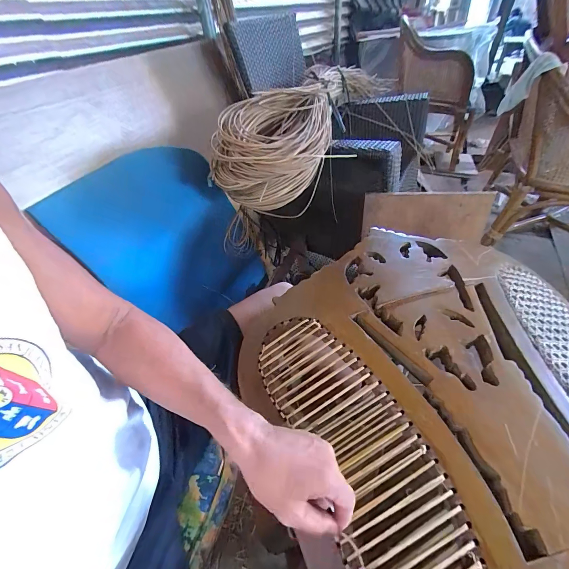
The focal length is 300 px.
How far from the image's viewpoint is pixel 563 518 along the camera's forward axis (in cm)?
29.1

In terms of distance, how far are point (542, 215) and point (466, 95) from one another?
105.1cm

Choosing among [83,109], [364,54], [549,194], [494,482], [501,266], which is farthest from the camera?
[364,54]

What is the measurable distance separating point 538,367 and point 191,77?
4.194 ft

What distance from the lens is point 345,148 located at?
2.754 feet

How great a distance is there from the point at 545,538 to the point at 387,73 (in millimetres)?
2298

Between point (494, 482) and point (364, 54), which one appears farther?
point (364, 54)

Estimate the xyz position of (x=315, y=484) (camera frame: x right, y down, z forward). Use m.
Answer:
(0.030, 0.194, 0.295)

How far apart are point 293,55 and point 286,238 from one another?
0.68 m

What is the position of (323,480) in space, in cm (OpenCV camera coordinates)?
(3.8, 19.1, 29.7)

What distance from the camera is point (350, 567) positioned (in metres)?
0.31

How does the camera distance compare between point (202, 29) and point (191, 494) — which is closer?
point (191, 494)

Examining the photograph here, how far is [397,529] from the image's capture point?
319 millimetres

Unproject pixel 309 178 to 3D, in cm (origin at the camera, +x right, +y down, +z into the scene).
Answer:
(6.7, -28.1, 81.2)

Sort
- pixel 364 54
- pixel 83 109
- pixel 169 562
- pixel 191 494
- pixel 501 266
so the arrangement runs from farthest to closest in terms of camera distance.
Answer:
pixel 364 54, pixel 83 109, pixel 501 266, pixel 191 494, pixel 169 562

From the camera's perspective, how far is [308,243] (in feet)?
3.91

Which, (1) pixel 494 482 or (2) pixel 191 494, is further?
(2) pixel 191 494

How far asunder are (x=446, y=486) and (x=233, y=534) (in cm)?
64.1

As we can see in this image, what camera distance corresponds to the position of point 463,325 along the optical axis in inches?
17.24

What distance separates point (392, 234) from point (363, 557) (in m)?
0.47

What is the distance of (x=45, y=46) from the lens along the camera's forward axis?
0.79 meters

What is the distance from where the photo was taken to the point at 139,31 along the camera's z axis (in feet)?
3.29

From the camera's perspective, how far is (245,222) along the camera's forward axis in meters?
1.06
